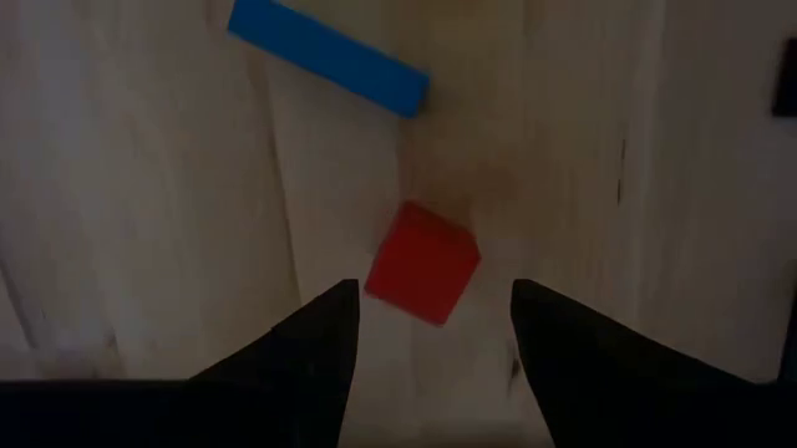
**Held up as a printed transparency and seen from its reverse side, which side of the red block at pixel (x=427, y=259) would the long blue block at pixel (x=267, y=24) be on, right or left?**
right

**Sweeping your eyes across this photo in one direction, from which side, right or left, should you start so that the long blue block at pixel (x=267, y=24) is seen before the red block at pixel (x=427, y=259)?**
left

